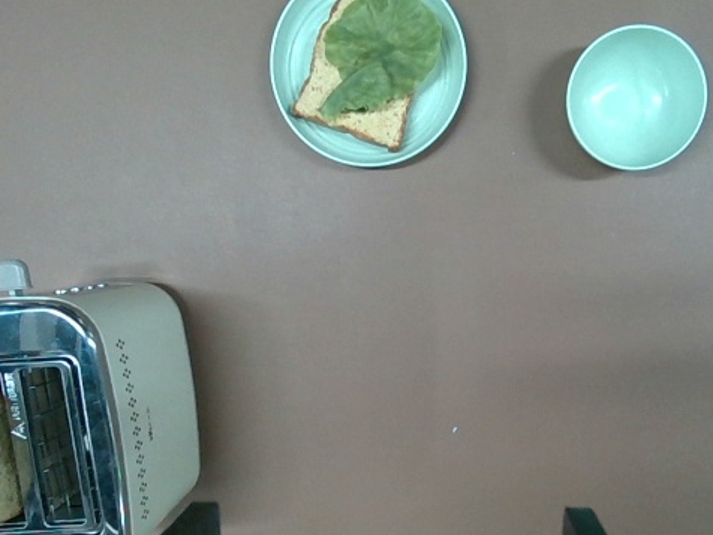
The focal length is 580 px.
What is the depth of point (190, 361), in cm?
65.3
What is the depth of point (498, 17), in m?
0.597
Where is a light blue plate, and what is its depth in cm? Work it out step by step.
Pixel: (439, 96)
Edges: (270, 64), (466, 64)
Size in the image = 466 - 270 = 196 px
Real size: about 20.0 cm
Distance = focal length * real size / size in the image = 580 * 20.0 / 196 = 59.2 cm
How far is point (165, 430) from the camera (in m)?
0.573
